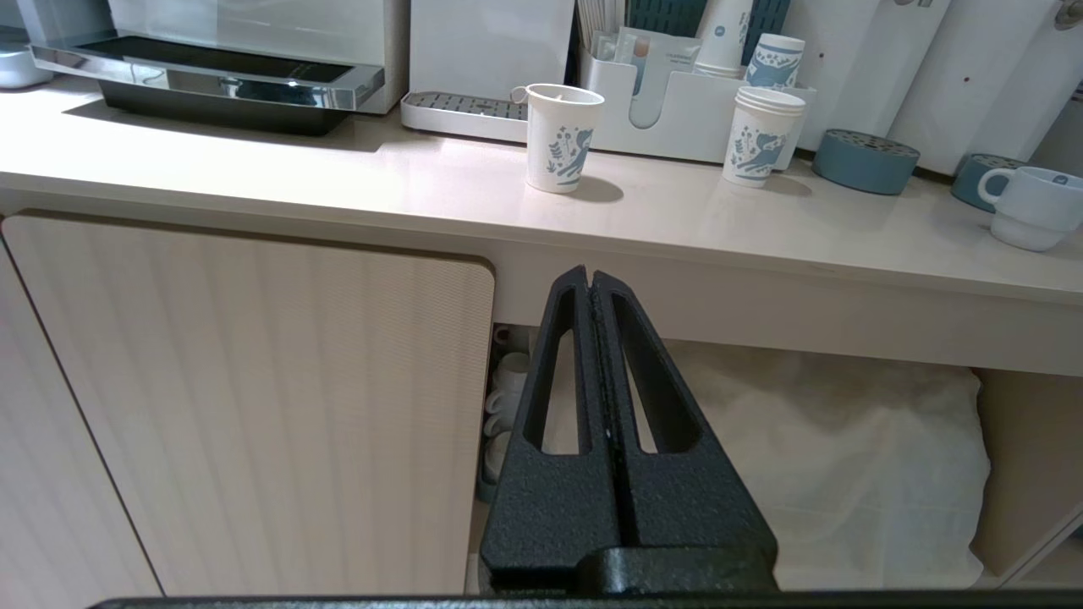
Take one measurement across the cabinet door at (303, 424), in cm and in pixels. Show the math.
Real span ≈ 40.3 cm
Opposite edges: (79, 401), (474, 442)
Apparent span = √((474 − 79)² + (442 − 401)²) = 397 px
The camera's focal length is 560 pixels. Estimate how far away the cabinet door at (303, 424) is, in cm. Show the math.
Distance = focal length × real span / apparent span = 560 × 40.3 / 397 = 56.8 cm
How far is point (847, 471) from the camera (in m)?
0.793
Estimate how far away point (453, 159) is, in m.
0.593
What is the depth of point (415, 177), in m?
0.537
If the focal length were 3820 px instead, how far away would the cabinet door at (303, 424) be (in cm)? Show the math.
Distance = focal length × real span / apparent span = 3820 × 40.3 / 397 = 387.8 cm
